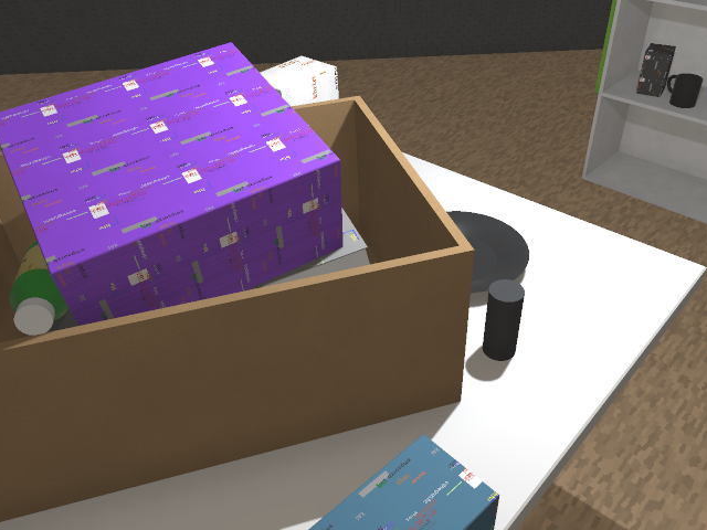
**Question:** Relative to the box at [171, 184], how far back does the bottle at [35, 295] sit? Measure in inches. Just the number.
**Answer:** 3.9

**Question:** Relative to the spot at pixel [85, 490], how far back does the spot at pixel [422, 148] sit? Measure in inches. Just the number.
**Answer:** 72.5

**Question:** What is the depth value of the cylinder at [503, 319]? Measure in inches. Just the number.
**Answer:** 23.1

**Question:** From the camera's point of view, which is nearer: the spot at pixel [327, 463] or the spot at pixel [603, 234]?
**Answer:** spot at pixel [327, 463]

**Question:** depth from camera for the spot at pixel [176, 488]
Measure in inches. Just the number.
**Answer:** 20.6

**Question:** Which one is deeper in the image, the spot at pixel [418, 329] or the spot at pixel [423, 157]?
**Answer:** spot at pixel [423, 157]

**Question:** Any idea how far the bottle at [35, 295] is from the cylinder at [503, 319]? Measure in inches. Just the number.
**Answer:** 16.2

